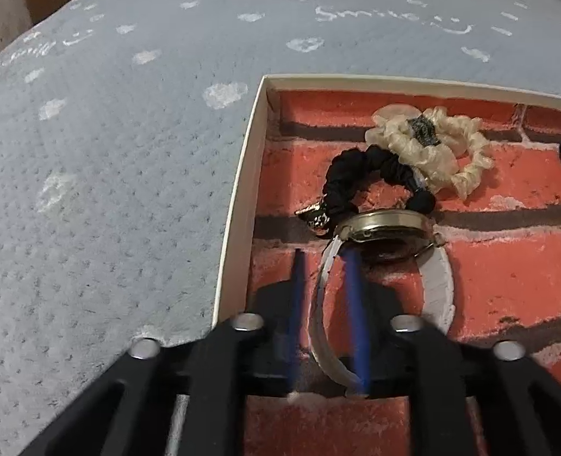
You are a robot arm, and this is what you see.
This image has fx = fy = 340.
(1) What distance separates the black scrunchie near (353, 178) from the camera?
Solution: I'd estimate 17.6 cm.
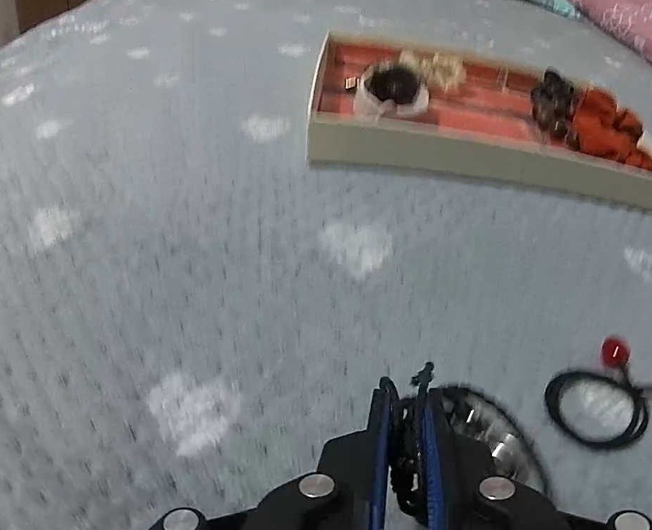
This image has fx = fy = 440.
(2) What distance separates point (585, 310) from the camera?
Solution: I'd estimate 21.0 cm.
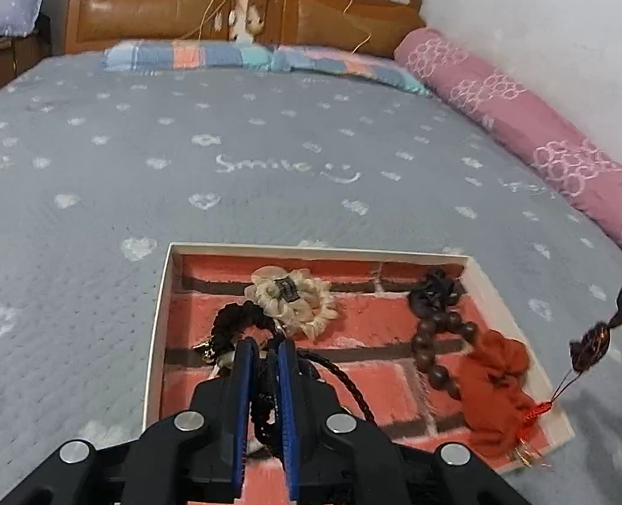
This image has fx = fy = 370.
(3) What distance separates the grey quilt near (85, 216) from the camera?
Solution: I'd estimate 38.5 cm.
